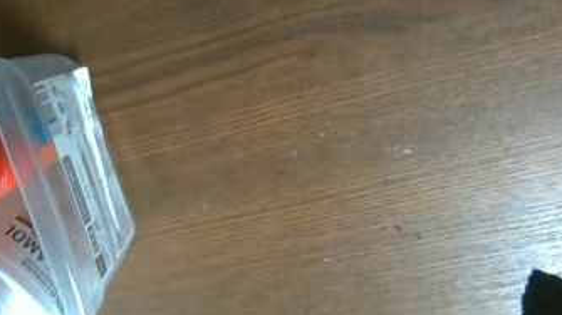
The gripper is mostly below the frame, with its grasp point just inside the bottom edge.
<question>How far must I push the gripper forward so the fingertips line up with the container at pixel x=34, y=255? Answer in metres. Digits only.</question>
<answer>0.098</answer>
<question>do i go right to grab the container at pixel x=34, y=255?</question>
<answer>no</answer>
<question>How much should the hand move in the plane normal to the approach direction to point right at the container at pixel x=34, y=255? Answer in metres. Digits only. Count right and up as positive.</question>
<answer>(-0.075, -0.069)</answer>
